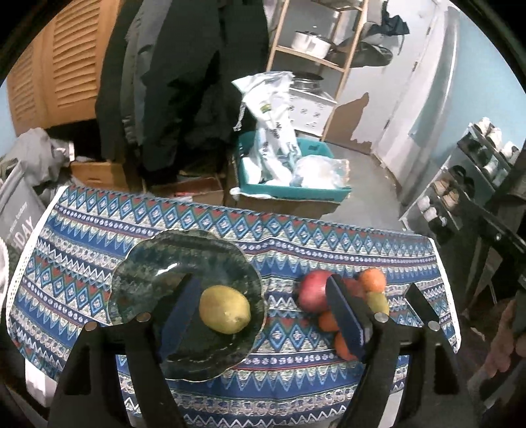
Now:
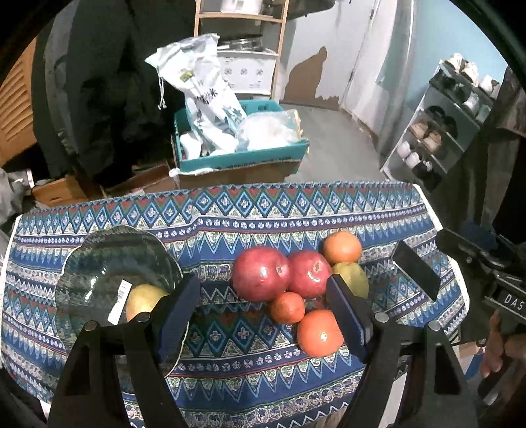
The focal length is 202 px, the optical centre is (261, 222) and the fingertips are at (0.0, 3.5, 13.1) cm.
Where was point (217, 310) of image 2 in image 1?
[280, 315]
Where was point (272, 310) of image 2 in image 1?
[319, 320]
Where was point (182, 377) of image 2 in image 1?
[236, 370]
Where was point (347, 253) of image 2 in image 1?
[376, 286]
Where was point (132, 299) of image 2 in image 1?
[211, 297]
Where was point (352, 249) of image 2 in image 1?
[380, 283]
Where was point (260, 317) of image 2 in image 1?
[310, 324]
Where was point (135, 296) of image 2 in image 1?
[214, 295]
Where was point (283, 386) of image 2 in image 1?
[318, 382]
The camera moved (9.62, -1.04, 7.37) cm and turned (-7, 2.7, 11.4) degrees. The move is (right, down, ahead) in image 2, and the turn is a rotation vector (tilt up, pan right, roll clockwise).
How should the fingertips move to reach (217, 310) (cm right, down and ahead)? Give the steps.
Same point in image 1: (280, 315)
Lens distortion: too large to triangulate
Estimated depth ~ 23.4 cm
Right of the camera ~ -5.6 cm
Down from the camera ~ 11.2 cm
Offset = (right, down, depth) - fingertips = (-5.6, 11.2, 23.4) - (0.0, 3.5, 13.1) = (-5.6, 7.7, 10.3) cm
Would the fingertips close on that exact spot? no
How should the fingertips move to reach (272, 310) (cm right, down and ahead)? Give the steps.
Same point in image 1: (319, 320)
Lens distortion: too large to triangulate
Estimated depth ~ 23.6 cm
Right of the camera ~ 1.3 cm
Down from the camera ~ 11.1 cm
Offset = (right, down, depth) - fingertips = (1.3, 11.1, 23.6) - (0.0, 3.5, 13.1) = (1.3, 7.6, 10.5) cm
Would the fingertips close on that exact spot? no
